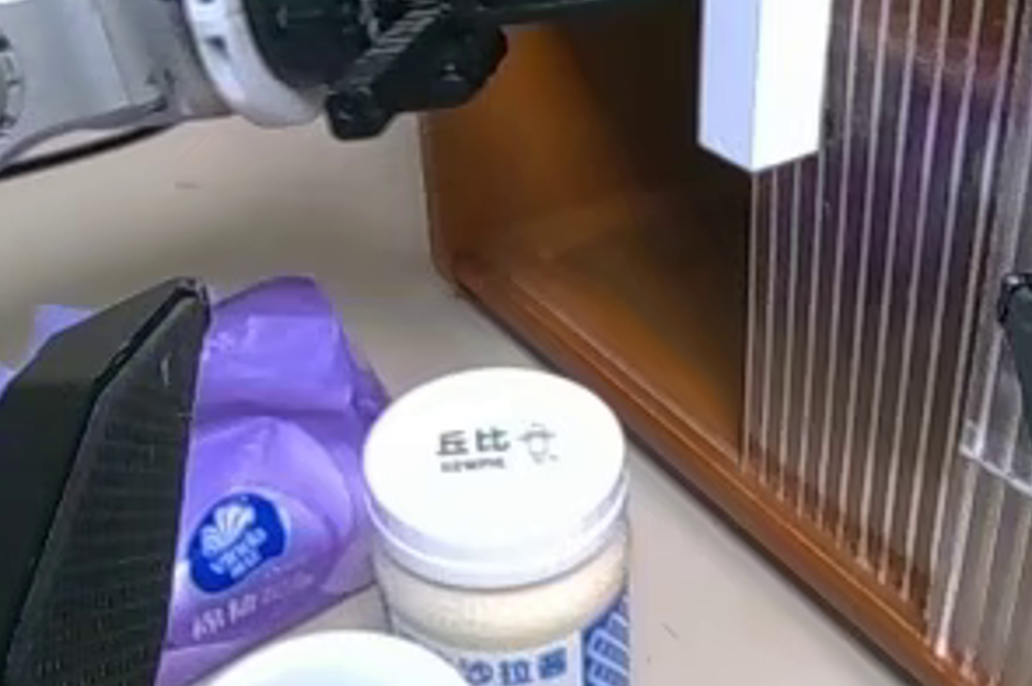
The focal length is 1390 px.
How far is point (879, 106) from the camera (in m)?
0.257
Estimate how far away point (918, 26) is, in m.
0.242
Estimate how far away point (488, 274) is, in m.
0.423
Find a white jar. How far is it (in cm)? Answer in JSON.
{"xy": [491, 467], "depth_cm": 26.0}
